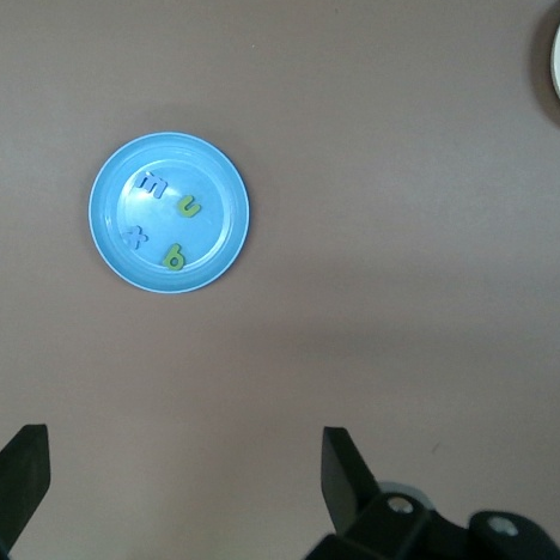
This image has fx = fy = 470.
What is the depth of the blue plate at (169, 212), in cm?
58.5
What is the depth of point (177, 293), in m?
0.62
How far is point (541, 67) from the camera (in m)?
0.59
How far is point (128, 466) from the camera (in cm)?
65.2
